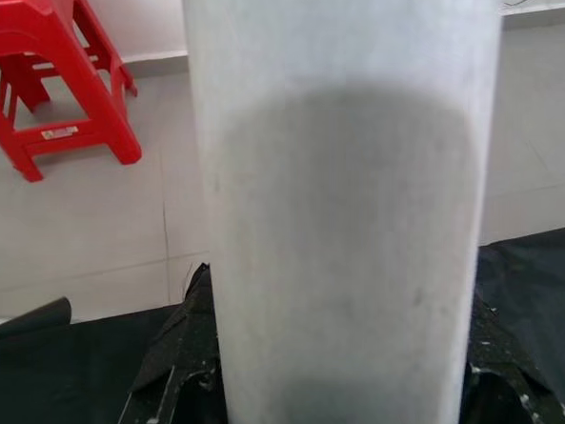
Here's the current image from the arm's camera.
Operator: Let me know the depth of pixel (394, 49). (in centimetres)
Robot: The camera is 4.7 cm from pixel (394, 49).
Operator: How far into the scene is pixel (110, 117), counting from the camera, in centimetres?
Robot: Depth: 92.4 cm.
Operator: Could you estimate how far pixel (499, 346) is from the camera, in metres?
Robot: Its depth is about 0.065 m.
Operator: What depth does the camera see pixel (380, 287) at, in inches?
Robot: 2.0 in, roughly.
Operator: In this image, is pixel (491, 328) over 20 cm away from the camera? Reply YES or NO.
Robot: NO
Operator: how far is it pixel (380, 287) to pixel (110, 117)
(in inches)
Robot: Best guess: 39.2 in.
